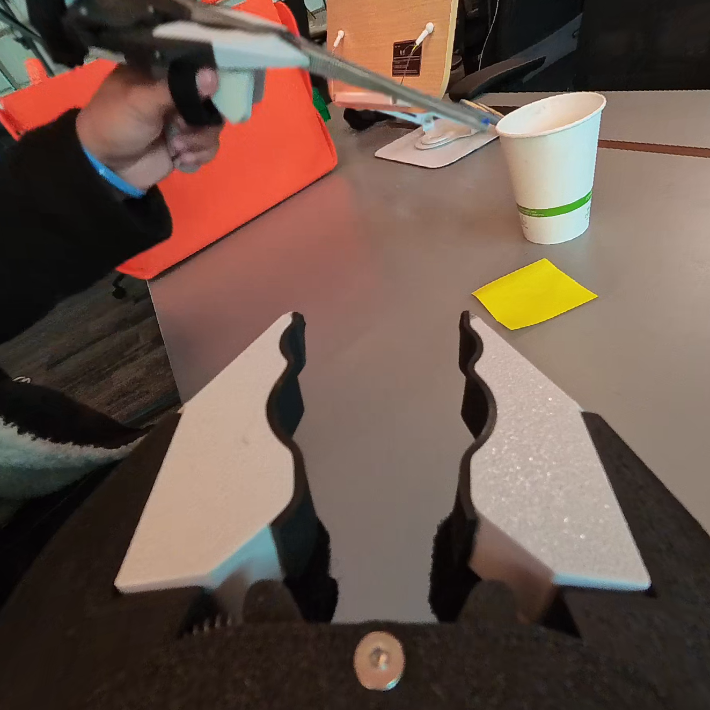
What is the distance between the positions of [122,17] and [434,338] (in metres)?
0.31

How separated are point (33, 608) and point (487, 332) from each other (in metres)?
0.11

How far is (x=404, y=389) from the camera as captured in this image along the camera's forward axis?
341 mm

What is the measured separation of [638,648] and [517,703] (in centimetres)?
1.9

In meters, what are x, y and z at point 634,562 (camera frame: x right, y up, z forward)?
(0.041, -0.031, 0.060)

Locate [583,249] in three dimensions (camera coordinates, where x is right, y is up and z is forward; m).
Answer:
(0.216, 0.098, 0.390)

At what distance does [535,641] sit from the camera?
49mm

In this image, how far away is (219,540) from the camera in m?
0.07

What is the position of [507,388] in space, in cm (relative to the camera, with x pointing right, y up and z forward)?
(3.6, -0.8, 9.6)

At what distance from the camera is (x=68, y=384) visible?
2186 mm

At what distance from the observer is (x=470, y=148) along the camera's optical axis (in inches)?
26.31

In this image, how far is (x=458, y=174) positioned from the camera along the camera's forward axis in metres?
0.62

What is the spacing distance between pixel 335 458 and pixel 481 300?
0.636ft

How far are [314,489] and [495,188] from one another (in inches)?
17.60

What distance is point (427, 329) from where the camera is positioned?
38.5cm

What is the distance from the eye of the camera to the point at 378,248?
1.760ft

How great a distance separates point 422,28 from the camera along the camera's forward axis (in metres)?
0.55

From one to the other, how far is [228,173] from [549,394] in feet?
2.42
